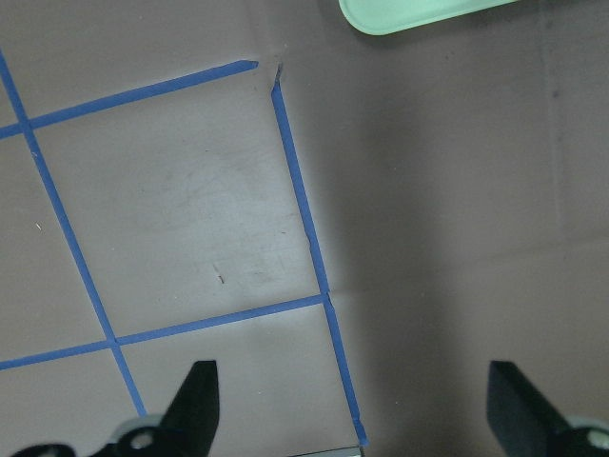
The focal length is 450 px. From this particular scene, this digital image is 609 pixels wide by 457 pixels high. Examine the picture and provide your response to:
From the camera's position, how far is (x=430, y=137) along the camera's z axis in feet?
1.363

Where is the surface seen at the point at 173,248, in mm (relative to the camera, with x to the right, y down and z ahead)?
(-142, 22, 454)

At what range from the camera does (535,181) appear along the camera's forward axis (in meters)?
0.424

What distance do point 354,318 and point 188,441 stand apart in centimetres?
39.1

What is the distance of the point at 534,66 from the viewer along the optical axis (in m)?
0.395

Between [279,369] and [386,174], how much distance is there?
0.244m

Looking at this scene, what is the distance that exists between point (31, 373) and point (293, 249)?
33.7 cm

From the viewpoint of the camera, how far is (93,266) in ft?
1.516

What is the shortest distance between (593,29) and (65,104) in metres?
0.480

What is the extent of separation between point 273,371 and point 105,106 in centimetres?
32.2

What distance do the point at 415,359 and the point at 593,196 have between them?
0.792 ft

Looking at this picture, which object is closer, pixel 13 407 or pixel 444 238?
pixel 444 238

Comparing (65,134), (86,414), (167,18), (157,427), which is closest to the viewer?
(157,427)

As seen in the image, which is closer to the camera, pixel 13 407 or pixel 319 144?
pixel 319 144

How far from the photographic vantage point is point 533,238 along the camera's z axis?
0.441 metres

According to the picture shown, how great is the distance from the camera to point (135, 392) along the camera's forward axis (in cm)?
50.7

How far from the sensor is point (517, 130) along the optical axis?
0.412 meters

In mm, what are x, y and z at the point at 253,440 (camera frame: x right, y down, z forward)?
(-69, 249, 522)

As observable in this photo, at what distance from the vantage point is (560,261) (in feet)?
1.465

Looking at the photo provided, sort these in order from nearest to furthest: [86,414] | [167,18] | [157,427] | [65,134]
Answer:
[157,427] → [167,18] → [65,134] → [86,414]

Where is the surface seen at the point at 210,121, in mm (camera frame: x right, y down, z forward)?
(-95, -100, 416)

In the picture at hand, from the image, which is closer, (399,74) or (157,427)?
(157,427)

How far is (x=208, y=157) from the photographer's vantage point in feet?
1.398
